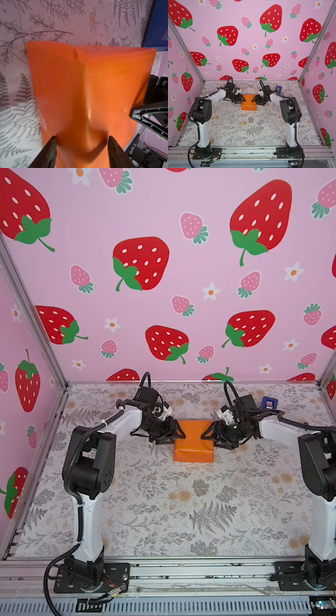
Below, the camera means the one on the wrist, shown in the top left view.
The paper near <83, 84> sits 61 mm from the camera.
Lining up the fingers on the paper near <83, 84> means moving them 0 mm left and 60 mm up.
